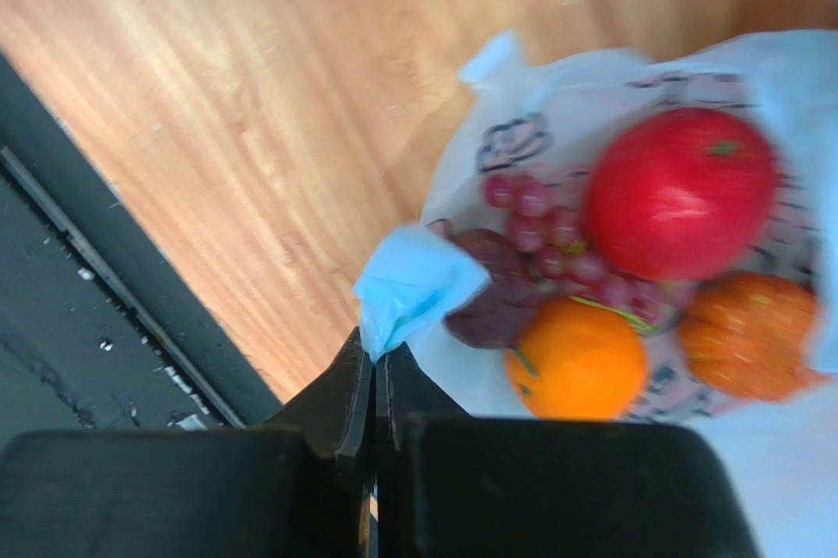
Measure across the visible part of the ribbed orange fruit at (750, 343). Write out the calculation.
Real size ≈ 7.0 cm
Opposite edges: (742, 272), (757, 399)
Size in the image = √((757 - 742)² + (399 - 272)²) = 128 px
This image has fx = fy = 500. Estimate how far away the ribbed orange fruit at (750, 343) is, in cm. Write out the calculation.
Depth = focal length × real size / size in the image = 500 × 7.0 / 128 = 27.3 cm
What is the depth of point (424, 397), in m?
0.09
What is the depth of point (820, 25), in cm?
22.5
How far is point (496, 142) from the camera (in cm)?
25.8
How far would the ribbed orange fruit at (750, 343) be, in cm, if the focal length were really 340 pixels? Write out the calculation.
Depth = focal length × real size / size in the image = 340 × 7.0 / 128 = 18.6 cm
